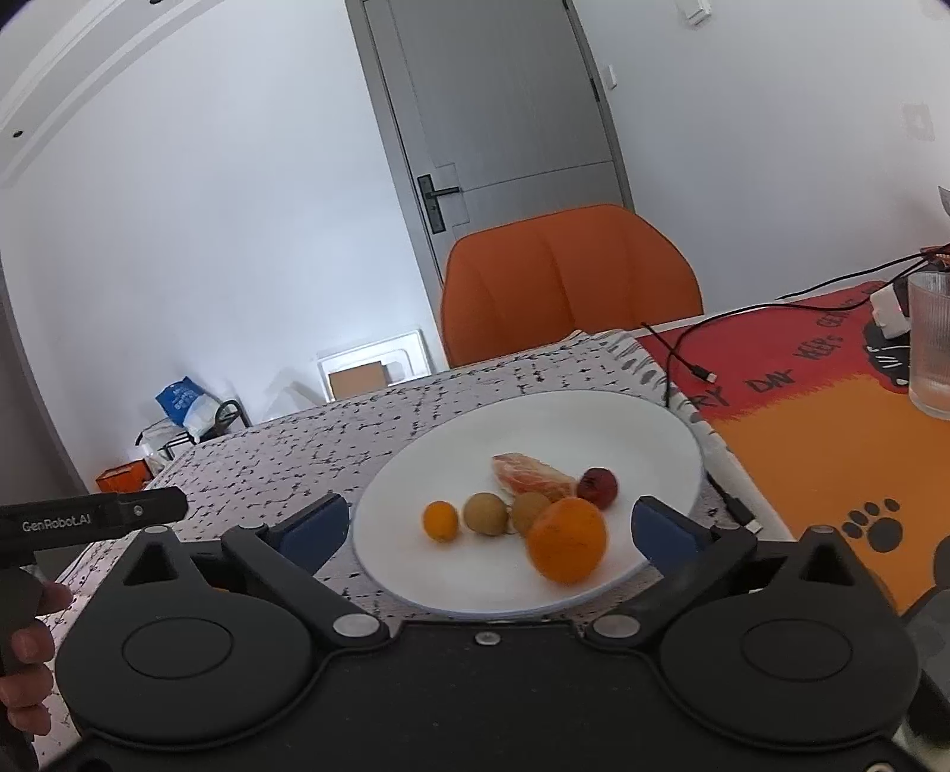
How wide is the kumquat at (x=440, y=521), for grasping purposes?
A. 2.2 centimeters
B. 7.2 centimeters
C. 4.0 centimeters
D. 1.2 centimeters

A

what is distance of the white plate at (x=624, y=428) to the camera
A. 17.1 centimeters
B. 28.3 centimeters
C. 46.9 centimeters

B

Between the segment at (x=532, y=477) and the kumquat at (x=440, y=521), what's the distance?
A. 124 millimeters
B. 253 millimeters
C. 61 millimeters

C

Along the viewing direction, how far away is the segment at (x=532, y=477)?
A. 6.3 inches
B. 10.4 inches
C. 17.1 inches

B

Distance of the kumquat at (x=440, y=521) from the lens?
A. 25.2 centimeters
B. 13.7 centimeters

A

